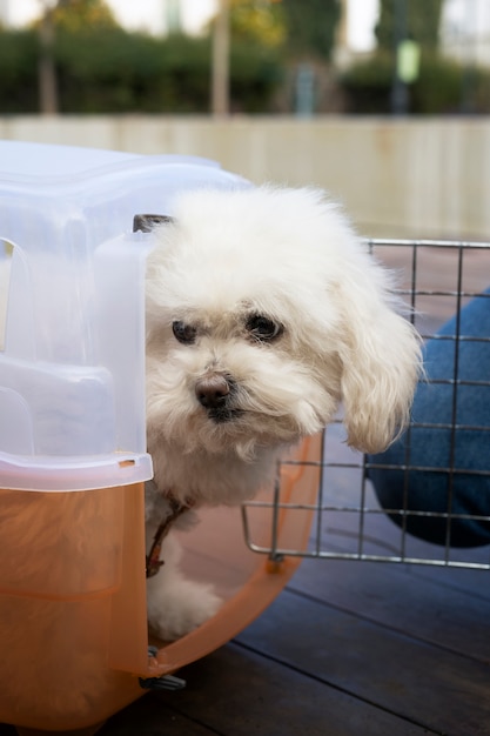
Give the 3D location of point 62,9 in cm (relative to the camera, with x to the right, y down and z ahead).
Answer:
(-199, -391, 1044)

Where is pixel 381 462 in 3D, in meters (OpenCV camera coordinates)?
(0.20, 0.14, 1.43)

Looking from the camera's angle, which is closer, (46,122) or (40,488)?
(40,488)

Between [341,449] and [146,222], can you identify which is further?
[341,449]

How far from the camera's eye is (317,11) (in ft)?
42.4

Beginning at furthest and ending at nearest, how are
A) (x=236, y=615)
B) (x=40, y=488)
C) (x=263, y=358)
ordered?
(x=236, y=615) > (x=263, y=358) > (x=40, y=488)

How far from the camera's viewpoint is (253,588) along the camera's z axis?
4.53 ft

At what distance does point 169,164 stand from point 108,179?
0.48 feet

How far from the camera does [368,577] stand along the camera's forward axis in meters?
1.59

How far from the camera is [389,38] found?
11.4 metres

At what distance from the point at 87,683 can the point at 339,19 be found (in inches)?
516

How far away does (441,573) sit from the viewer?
160 centimetres

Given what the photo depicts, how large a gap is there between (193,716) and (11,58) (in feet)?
30.6

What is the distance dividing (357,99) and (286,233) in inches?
436

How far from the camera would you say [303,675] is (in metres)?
1.28

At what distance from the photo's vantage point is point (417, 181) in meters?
6.07

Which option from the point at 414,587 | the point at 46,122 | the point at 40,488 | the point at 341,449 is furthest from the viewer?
the point at 46,122

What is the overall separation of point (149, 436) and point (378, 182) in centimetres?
528

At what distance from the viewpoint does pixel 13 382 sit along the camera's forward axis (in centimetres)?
91

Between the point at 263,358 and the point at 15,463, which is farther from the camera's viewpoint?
the point at 263,358

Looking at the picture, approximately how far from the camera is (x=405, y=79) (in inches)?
380

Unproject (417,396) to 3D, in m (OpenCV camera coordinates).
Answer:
(0.26, 0.04, 1.41)

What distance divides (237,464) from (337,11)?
12853mm
